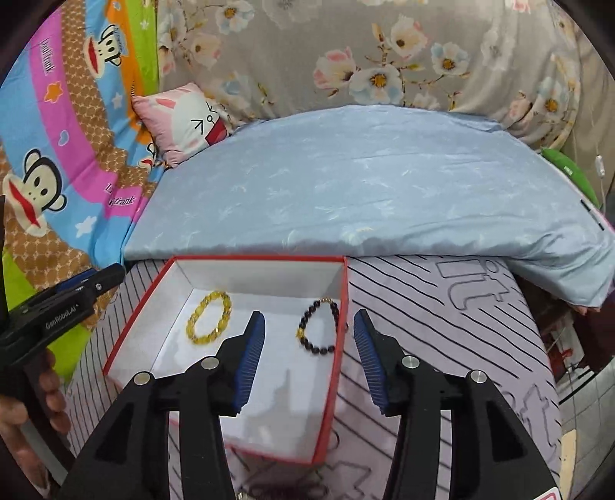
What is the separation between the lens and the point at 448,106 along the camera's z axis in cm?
72.7

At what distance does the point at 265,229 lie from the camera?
34.1 centimetres

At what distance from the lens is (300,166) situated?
496 millimetres

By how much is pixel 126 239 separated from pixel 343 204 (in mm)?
445

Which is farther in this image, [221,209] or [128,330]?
[221,209]

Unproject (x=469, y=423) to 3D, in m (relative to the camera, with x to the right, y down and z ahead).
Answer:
(0.048, 0.049, 0.045)

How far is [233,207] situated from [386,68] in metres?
0.827

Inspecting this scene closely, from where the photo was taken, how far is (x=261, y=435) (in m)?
0.169

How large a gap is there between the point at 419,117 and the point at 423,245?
720 mm

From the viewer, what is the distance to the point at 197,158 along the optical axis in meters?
0.724

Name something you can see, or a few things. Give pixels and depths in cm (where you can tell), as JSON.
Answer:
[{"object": "yellow bead bracelet", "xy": [210, 317]}, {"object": "floral cover", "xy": [346, 58], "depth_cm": 66.5}, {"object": "pale blue folded quilt", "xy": [365, 181], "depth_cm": 40.6}, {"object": "dark bead bracelet", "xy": [318, 327]}, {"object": "pink cat pillow", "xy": [181, 123], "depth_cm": 68.7}]

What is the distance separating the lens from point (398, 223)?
304 millimetres

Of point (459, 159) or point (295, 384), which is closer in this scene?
point (295, 384)

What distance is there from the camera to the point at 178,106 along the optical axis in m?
0.665

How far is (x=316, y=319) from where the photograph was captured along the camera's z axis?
256mm

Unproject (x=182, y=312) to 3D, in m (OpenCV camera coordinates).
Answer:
(-0.174, 0.075, 0.291)

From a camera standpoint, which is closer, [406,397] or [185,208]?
[406,397]

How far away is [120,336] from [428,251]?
0.388 m
